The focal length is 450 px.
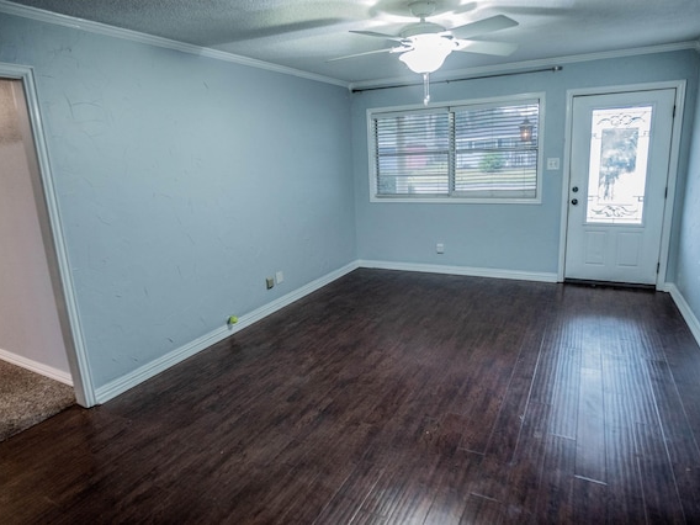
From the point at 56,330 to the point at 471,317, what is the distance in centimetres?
338

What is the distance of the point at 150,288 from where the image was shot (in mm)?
3279

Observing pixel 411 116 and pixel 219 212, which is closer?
pixel 219 212

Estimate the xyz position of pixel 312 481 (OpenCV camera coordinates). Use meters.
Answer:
(-0.18, 1.06, 2.18)

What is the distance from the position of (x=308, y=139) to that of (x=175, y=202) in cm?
197

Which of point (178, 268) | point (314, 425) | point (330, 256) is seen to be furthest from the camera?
point (330, 256)

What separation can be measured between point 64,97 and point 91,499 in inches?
88.0

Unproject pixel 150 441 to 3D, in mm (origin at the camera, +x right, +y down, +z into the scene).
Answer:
(-1136, 1023, 2557)

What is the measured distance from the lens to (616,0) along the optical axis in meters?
2.75

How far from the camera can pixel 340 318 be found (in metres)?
4.33

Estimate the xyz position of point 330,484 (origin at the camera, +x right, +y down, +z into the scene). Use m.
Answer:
(-0.09, 1.07, 2.15)

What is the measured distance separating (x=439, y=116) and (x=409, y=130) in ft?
1.34

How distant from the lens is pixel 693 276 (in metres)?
3.83

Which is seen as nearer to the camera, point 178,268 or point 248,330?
point 178,268

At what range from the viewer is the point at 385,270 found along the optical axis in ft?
19.7

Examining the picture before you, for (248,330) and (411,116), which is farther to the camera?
(411,116)

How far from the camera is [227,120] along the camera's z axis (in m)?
3.86

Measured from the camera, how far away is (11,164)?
2.91 metres

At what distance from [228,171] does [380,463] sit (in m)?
2.72

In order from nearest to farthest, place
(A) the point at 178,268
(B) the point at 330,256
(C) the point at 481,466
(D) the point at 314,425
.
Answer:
(C) the point at 481,466
(D) the point at 314,425
(A) the point at 178,268
(B) the point at 330,256

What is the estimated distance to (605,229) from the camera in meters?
4.84

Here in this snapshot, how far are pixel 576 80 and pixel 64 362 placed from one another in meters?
5.29

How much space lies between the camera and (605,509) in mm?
1921
